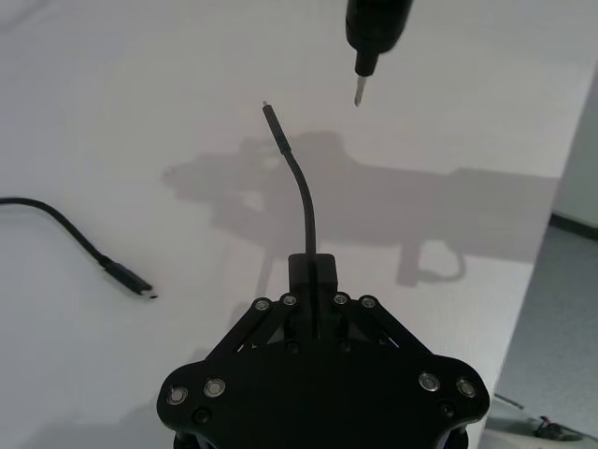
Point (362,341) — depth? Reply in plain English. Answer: Around 0.113 m.
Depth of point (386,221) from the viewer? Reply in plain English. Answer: Somewhere near 0.249 m.
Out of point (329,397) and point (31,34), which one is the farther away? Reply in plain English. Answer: I'd go with point (31,34).
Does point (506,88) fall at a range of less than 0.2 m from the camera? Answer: no
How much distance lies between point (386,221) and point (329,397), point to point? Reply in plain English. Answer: Approximately 0.169 m.
